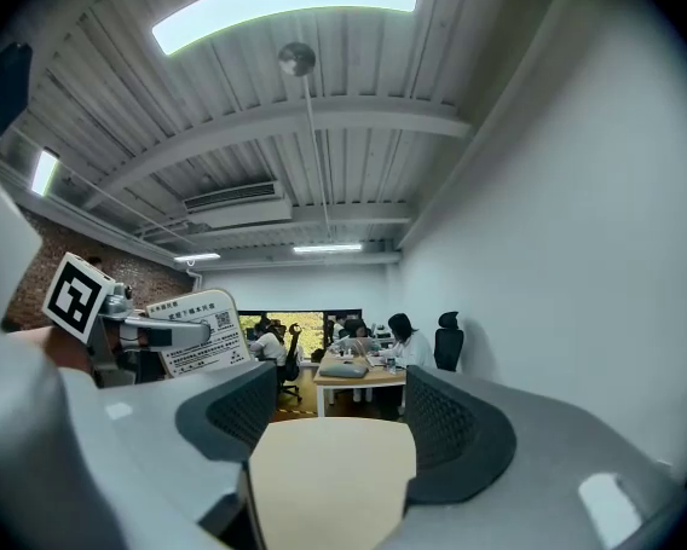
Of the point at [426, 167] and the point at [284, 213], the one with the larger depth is the point at [284, 213].
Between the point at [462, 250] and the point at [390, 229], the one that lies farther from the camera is the point at [390, 229].
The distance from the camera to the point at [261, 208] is 221 cm.
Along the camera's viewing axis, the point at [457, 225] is 177 cm out.
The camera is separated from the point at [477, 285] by 151 cm.
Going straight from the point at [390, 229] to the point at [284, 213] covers 220 cm.
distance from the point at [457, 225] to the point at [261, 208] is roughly 237 cm
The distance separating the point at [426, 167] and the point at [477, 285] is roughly 154 cm.
